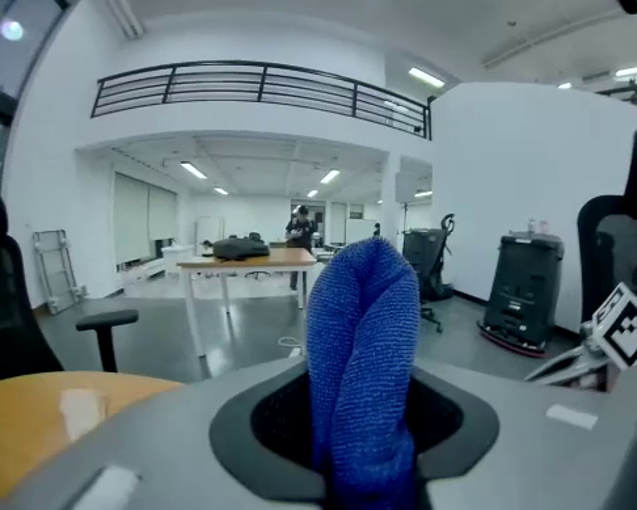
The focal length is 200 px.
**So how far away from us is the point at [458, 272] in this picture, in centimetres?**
Roughly 264.2 centimetres

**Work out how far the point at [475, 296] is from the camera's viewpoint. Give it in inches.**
Roughly 91.4 inches

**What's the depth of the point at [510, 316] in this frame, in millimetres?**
Roughly 1211 millimetres

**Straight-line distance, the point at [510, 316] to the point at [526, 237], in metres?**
Roughly 0.724 metres

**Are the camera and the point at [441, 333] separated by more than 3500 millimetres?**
Nope

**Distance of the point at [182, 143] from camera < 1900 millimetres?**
Nope

